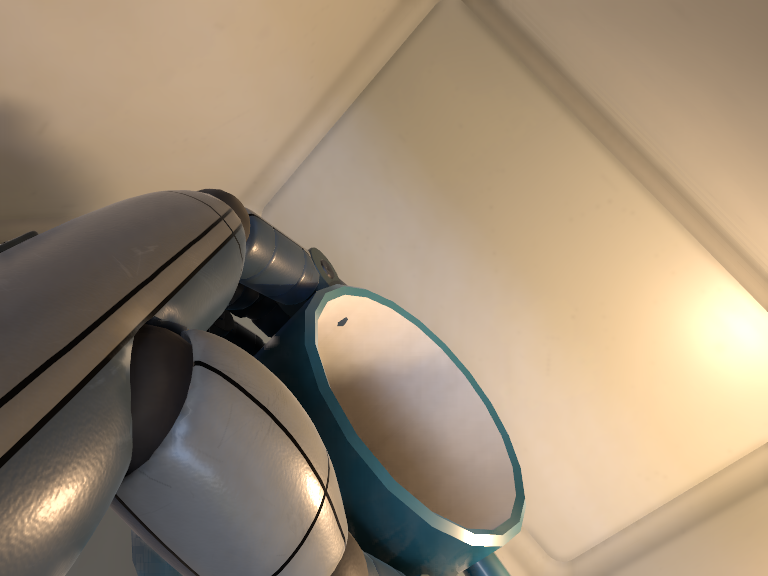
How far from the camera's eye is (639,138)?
0.250m

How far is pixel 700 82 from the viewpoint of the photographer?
0.355ft

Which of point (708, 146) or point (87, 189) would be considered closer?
point (708, 146)

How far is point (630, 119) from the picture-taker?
0.741ft

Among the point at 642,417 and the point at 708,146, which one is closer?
the point at 708,146

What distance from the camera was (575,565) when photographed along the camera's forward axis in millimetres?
334

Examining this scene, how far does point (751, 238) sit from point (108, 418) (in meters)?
0.226

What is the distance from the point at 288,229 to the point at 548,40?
7.63 inches

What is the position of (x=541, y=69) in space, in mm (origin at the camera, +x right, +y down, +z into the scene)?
(81, -112, 295)

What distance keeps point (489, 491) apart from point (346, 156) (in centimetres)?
23.1

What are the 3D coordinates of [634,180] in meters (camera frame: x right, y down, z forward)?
(0.128, -0.055, 0.293)

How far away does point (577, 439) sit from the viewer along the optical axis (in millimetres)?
325

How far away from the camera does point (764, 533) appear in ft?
0.835

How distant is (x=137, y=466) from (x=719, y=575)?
27.3 centimetres

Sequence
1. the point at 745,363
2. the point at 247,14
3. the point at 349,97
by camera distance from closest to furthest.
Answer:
1. the point at 247,14
2. the point at 745,363
3. the point at 349,97

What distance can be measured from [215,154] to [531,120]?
0.167 m

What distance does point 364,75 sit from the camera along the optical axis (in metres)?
0.329

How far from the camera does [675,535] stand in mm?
301

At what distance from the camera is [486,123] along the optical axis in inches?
12.35

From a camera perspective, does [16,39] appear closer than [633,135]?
Yes

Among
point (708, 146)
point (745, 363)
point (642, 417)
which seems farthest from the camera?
point (642, 417)

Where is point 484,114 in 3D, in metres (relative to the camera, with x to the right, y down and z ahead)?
(0.055, -0.095, 0.313)

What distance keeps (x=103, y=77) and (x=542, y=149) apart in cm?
21.0
